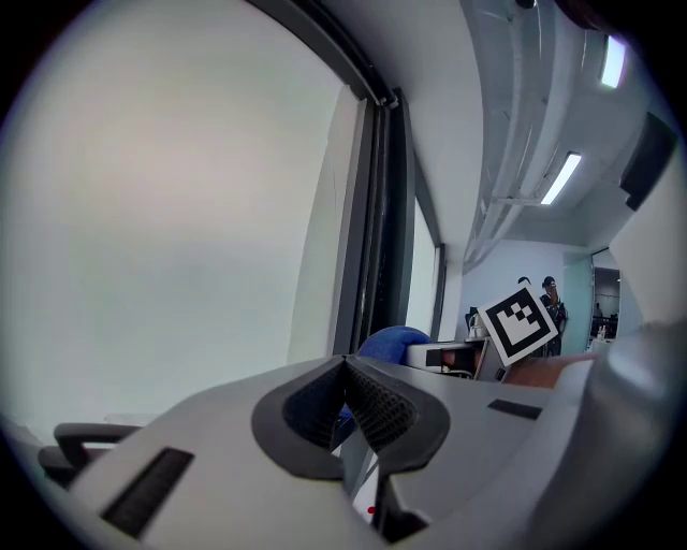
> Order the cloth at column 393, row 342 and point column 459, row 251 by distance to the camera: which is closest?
cloth at column 393, row 342
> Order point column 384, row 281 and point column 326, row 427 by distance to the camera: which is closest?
point column 326, row 427
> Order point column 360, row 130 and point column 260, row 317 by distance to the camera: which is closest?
point column 260, row 317
